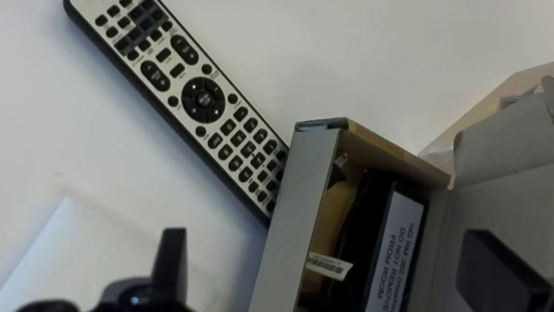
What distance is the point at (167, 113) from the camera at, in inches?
12.4 inches.

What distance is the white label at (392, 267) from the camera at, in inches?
14.2 inches.

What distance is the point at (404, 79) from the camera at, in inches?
16.8 inches.

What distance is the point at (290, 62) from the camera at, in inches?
14.9 inches.

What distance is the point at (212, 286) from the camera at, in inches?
13.0 inches.

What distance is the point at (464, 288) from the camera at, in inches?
6.2 inches.

